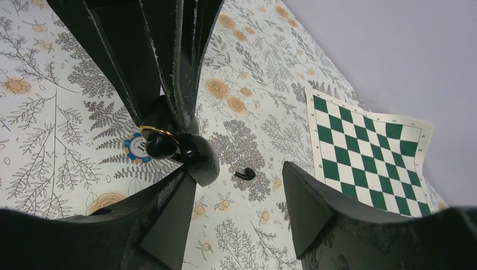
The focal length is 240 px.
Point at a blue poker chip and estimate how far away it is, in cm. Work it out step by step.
Position in the image: (134, 143)
Opposite edges: (131, 135), (140, 163)
Apparent size = √((140 - 131)² + (163 - 135)²) = 29 px
Physical size ≈ 3.7 cm
Depth = focal length × physical size / apparent size = 240 × 3.7 / 29 = 30.6 cm
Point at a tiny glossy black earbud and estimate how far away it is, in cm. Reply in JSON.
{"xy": [249, 175], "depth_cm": 34.5}
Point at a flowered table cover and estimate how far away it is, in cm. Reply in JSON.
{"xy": [70, 174], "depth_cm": 25.3}
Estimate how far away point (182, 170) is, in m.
0.129
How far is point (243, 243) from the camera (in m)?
0.305
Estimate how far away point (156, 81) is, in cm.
15.0
